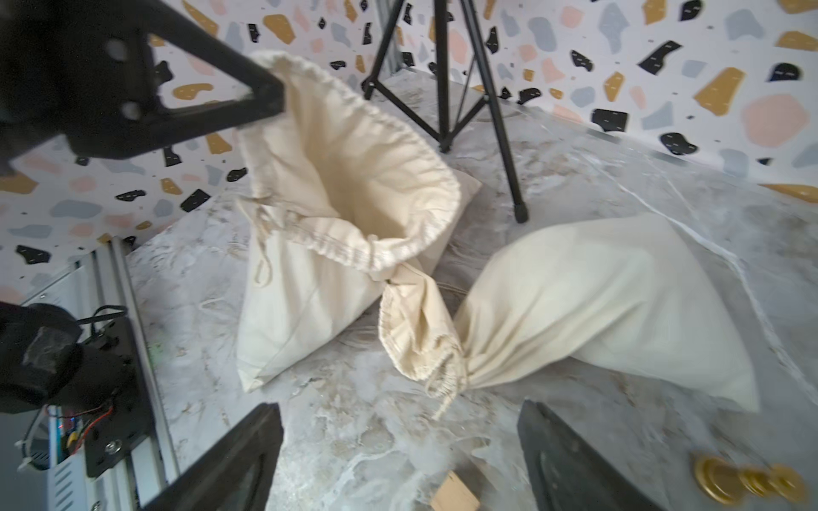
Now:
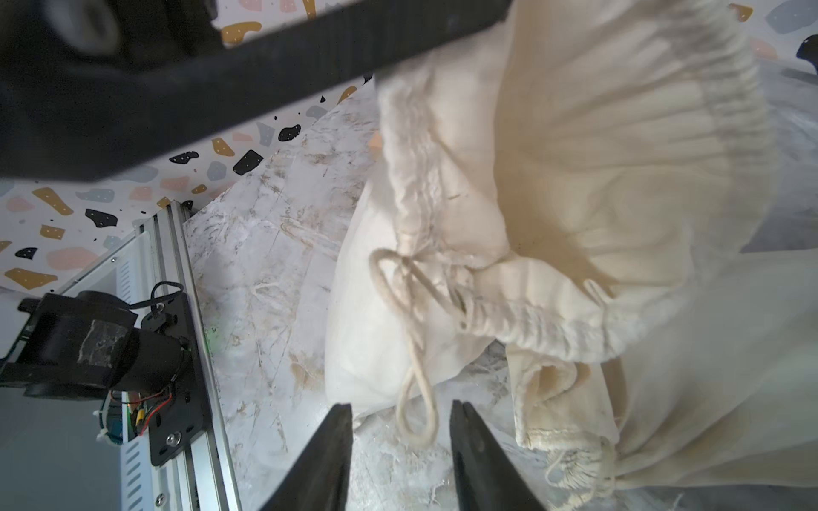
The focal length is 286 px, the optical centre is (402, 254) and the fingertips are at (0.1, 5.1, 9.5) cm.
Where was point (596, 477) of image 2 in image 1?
[456, 378]
